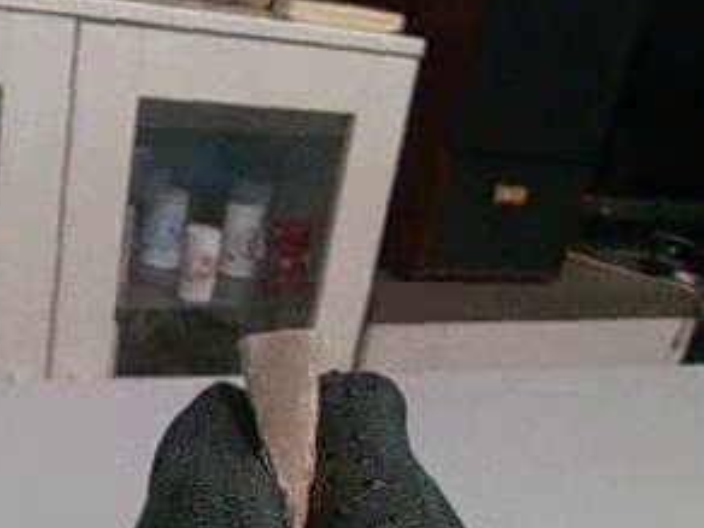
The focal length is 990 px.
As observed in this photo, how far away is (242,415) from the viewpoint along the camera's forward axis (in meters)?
0.085

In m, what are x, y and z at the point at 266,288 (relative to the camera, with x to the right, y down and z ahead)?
(-0.096, 0.028, 1.096)

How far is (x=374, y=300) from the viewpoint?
1.135 metres

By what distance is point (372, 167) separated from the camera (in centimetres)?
104.2

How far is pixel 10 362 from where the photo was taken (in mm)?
898

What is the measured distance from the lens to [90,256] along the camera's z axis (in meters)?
0.908

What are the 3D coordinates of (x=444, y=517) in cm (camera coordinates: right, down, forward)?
(0.7, 1.9, 7.4)

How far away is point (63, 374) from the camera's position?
928 mm

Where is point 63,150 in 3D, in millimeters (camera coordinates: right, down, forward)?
(-256, -101, 865)

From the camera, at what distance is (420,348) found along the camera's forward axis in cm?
117.2

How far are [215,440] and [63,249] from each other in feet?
2.800

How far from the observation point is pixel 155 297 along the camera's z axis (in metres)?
1.007

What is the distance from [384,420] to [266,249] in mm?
1015

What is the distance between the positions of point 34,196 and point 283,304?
12.92 inches

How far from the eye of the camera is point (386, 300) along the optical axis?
1144 mm

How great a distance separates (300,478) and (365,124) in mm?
956
